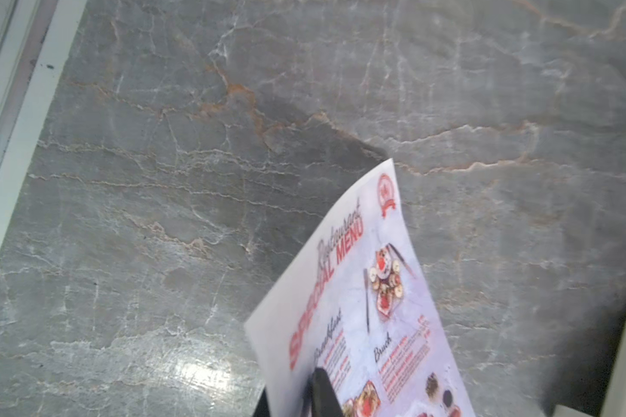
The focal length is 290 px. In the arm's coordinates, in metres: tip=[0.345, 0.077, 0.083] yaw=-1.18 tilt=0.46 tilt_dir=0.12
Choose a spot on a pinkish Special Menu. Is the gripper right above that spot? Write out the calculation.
Pinkish Special Menu: at (345, 315)
Going straight down, the gripper lands at: (295, 385)
Error right in the picture ≈ 0.026 m
Error up in the picture ≈ 0.011 m
Picture right, in the arm's axes = (cos(yaw), sin(yaw)) = (cos(-1.18), sin(-1.18)) = (0.381, -0.925)
Picture up, in the arm's axes = (-sin(yaw), cos(yaw)) = (0.925, 0.381)
Move = error right * picture right + error up * picture up = 0.026 * (0.381, -0.925) + 0.011 * (0.925, 0.381) = (0.020, -0.020) m
New position = tip + move = (0.345, 0.077) + (0.020, -0.020) = (0.365, 0.057) m
Distance to move = sqrt(0.020^2 + (-0.020)^2) = 0.028 m
Lined up (within 0.02 m)? 0.028 >= 0.02, so no
